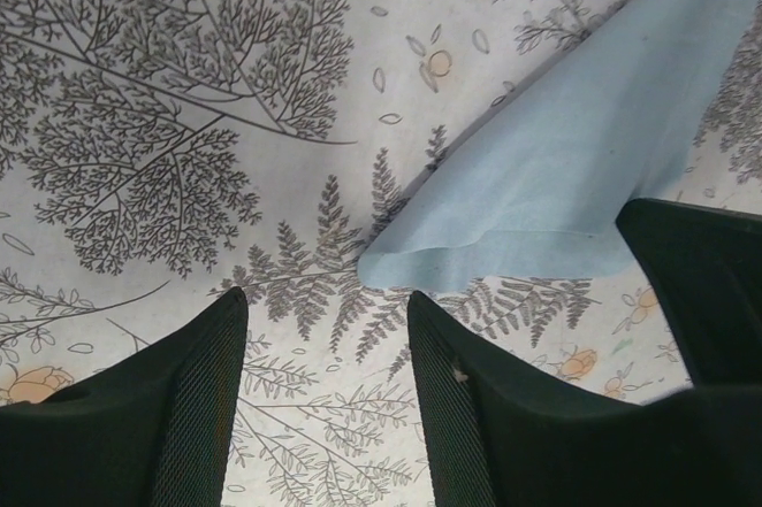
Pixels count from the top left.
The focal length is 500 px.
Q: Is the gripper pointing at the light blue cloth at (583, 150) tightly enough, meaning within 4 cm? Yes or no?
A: No
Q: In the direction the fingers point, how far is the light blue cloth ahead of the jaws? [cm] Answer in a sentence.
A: In the pointing direction, the distance still to close between the jaws and the light blue cloth is 5.4 cm.
